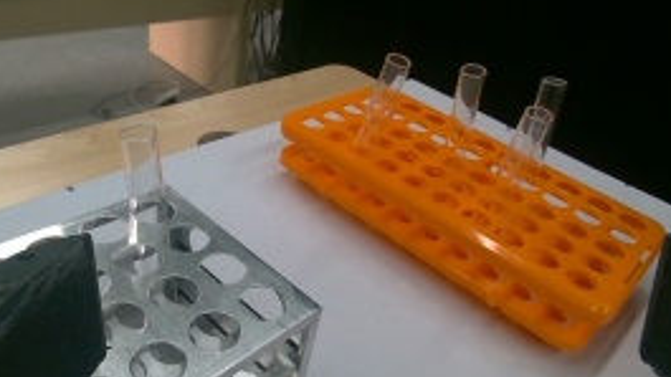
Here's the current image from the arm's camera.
(1) Work out how long the orange rack at (x=535, y=241) is. (Unit: cm) Return JSON.
Solution: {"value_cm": 24.1}
(2) Guess how far the perforated silver metal rack at (x=211, y=322) is from the lens. (Unit: cm) Return JSON.
Solution: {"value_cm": 20.1}
